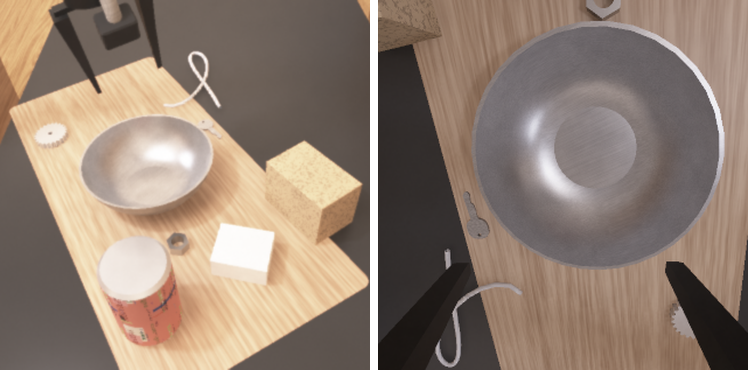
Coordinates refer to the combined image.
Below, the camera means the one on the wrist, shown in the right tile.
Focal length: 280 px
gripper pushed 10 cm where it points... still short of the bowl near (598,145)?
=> Yes.
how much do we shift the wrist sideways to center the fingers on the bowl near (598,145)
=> 2.7 cm to the right, approximately.
